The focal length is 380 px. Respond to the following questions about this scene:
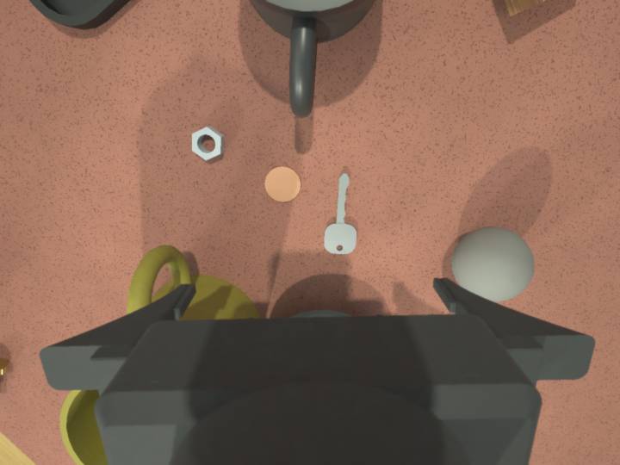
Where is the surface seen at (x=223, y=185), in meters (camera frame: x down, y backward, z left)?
(-0.028, -0.228, 0.052)

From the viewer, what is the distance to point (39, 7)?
0.623ft

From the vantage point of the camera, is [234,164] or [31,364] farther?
[31,364]

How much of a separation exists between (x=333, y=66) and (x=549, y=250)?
17.3cm

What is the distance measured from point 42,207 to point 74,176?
3.1cm

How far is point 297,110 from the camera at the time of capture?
0.16m

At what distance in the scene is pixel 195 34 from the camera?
0.664 feet

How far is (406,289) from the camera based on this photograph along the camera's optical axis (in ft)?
0.81

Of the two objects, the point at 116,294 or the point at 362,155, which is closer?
the point at 362,155

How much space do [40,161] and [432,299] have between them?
0.26 metres

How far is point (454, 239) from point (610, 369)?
0.504ft

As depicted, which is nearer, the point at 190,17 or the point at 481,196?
the point at 190,17

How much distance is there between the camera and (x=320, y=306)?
9.99 inches

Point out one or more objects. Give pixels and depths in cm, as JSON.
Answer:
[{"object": "nut", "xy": [199, 146], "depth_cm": 21.5}, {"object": "ball", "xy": [492, 263], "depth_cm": 19.9}, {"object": "key", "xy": [340, 227], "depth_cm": 23.2}, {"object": "coin", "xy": [282, 183], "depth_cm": 22.5}]

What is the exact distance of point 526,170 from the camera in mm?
222

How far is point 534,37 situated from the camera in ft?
0.66

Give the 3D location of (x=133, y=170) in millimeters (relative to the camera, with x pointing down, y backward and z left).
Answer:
(-37, -226, 105)

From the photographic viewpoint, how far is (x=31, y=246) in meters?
0.24
